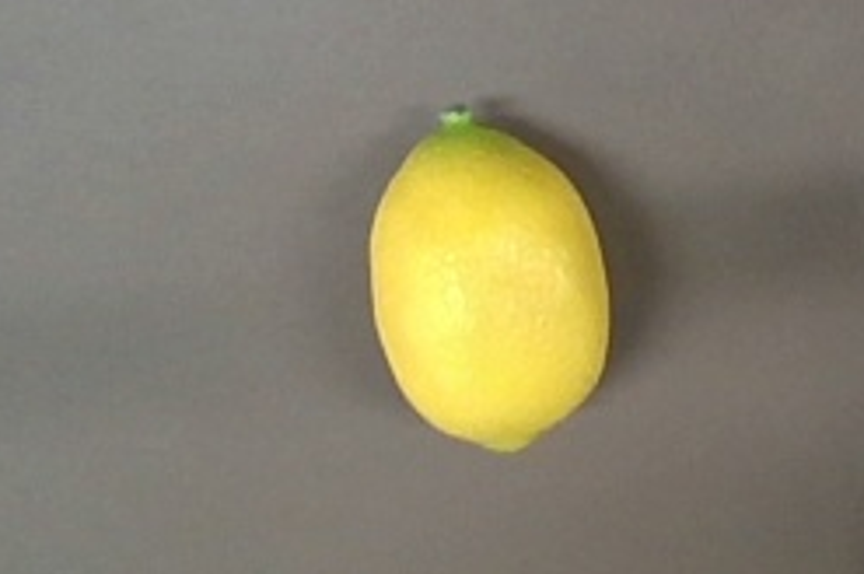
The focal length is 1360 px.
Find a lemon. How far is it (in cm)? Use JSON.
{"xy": [487, 267], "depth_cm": 34.2}
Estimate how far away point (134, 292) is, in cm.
40.6
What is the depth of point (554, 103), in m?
0.39
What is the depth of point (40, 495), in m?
0.42
